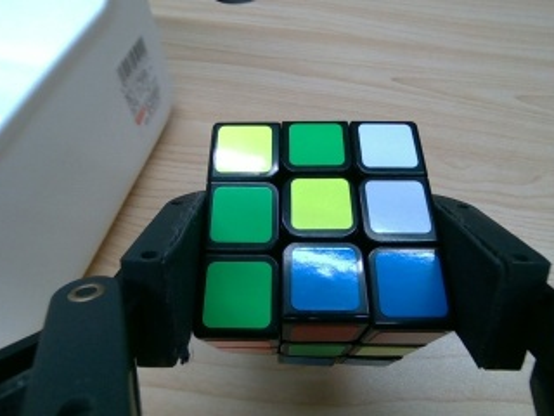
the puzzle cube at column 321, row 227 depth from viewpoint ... 89 millimeters.
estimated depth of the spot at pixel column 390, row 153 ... 98 millimeters.
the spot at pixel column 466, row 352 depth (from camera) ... 153 millimeters.
